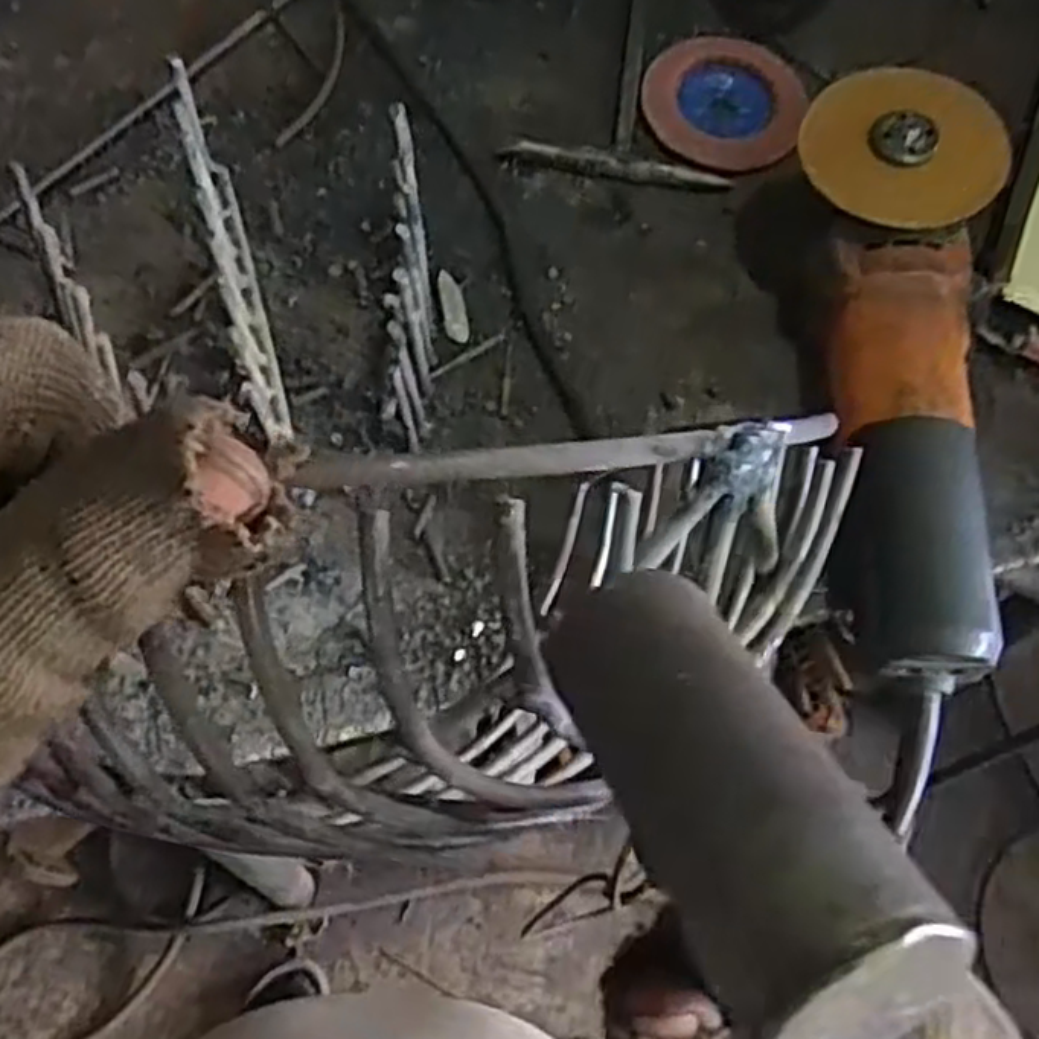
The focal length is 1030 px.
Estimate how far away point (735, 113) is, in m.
0.593
